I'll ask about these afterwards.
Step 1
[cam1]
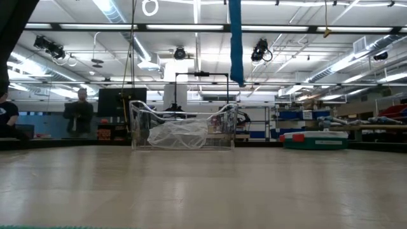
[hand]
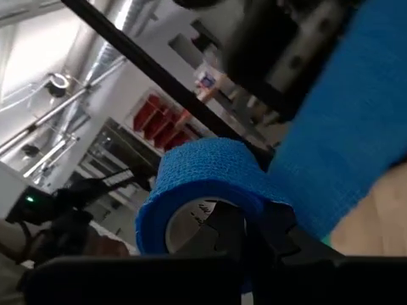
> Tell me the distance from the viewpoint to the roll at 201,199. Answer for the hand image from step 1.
9 cm.
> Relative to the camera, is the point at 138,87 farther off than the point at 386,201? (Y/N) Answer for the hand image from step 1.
Y.
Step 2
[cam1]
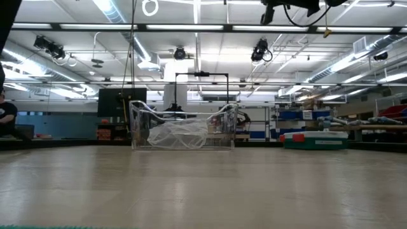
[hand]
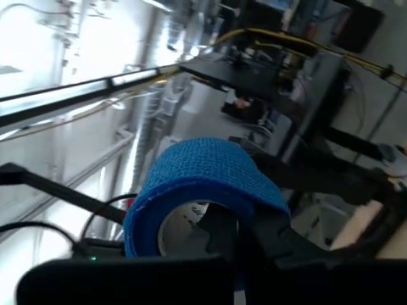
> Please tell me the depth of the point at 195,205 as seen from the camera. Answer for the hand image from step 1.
9 cm.
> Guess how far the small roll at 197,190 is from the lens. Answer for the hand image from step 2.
9 cm.
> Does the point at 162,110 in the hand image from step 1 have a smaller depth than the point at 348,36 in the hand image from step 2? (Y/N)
N.
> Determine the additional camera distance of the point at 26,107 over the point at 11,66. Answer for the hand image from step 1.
89 cm.
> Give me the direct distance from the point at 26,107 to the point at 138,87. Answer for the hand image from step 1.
187 cm.
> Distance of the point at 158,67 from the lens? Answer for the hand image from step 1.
69 cm.
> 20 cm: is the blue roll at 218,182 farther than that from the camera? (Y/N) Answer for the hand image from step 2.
N.
